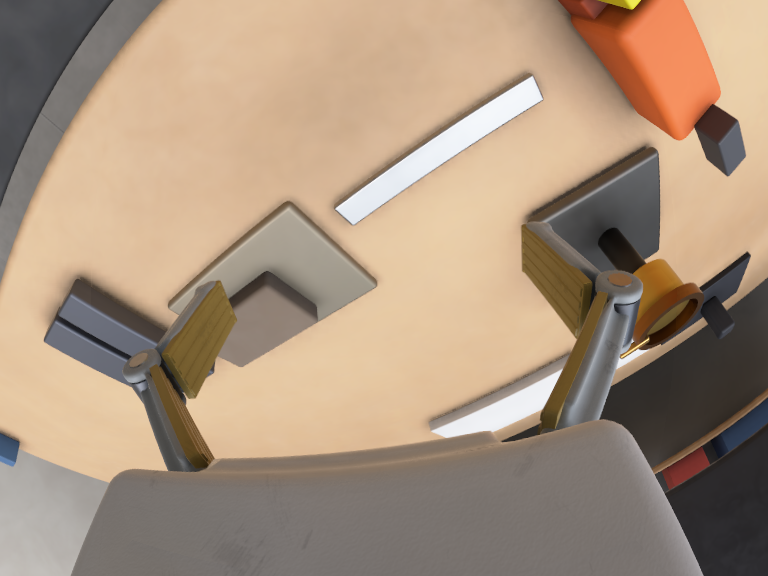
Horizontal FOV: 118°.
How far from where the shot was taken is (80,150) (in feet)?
0.564

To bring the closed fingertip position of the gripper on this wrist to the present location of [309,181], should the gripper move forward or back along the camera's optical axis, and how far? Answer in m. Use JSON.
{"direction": "forward", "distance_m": 0.060}

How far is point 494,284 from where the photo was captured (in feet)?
1.135

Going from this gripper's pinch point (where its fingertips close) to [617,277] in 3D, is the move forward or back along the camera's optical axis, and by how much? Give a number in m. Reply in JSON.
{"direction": "back", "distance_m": 0.065}

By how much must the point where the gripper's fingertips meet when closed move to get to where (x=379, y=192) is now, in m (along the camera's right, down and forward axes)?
(0.003, -0.057, 0.070)

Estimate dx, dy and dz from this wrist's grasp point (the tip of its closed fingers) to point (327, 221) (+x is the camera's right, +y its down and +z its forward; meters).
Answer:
(-0.033, -0.040, 0.087)

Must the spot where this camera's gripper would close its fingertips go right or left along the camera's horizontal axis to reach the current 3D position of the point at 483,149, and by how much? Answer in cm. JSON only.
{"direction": "right", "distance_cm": 7.4}

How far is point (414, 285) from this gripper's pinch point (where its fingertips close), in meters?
0.157

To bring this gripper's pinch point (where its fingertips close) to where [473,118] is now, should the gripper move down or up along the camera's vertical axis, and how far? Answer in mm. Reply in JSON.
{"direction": "up", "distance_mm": 99}

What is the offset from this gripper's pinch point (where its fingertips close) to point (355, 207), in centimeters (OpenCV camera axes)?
(-1.3, -4.8, 7.5)

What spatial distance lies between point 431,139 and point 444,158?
1.7 centimetres

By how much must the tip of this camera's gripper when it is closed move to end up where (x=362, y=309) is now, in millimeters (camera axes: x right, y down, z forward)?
(-13, 26, 164)

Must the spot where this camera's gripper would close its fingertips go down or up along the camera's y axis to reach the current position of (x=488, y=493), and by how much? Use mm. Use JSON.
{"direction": "down", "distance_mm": 34}

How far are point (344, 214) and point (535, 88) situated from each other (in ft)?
0.504

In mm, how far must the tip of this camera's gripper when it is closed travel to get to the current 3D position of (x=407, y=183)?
95

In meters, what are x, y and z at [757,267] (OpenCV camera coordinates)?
(0.756, -0.041, 0.483)

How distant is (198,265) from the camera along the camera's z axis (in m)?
0.263

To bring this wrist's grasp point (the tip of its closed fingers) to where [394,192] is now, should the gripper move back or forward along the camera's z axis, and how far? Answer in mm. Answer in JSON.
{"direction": "forward", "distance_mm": 72}

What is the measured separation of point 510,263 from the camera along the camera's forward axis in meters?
0.328
